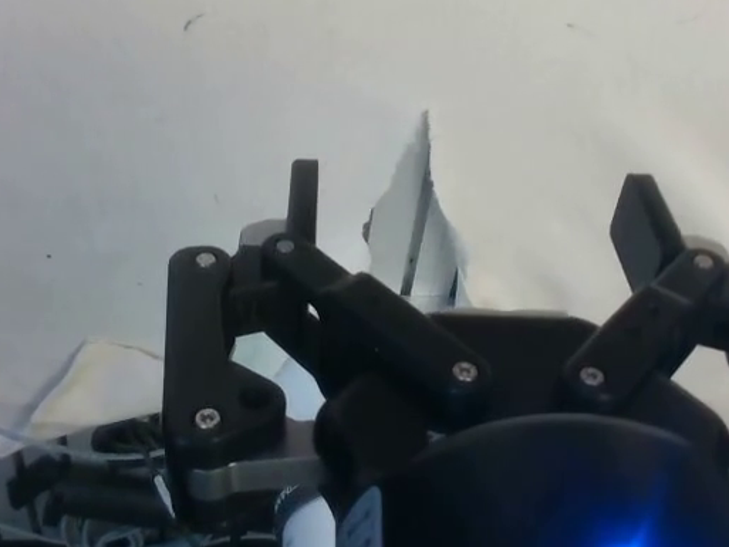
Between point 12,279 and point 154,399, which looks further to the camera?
point 154,399

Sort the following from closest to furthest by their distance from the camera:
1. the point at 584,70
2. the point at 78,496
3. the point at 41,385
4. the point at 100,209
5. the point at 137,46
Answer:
the point at 137,46, the point at 584,70, the point at 100,209, the point at 41,385, the point at 78,496

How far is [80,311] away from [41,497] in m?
0.255

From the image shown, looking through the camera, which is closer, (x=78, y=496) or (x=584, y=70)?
(x=584, y=70)

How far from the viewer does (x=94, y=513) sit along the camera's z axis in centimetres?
77.2

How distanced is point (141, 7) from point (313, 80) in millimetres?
108

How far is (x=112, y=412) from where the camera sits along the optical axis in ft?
2.354

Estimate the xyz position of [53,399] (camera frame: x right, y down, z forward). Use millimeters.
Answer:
(-254, 103, 706)

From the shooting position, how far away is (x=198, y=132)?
22.12 inches

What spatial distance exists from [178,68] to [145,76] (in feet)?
0.067

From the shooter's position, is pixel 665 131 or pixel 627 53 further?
pixel 665 131

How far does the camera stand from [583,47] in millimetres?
543

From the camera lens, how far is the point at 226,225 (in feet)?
2.013

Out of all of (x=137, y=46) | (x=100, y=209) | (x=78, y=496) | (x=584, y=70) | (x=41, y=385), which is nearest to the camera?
(x=137, y=46)

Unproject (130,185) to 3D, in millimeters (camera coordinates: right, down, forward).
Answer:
(-157, -59, 585)

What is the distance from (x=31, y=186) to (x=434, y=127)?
269 millimetres

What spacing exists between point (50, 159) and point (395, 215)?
234 millimetres

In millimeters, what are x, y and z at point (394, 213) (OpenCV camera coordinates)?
(21, -43, 619)

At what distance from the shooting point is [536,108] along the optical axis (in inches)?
22.43

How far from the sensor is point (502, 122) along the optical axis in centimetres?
57.5

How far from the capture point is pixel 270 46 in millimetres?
526

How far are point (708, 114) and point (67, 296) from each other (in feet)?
1.544

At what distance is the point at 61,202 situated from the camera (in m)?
0.590
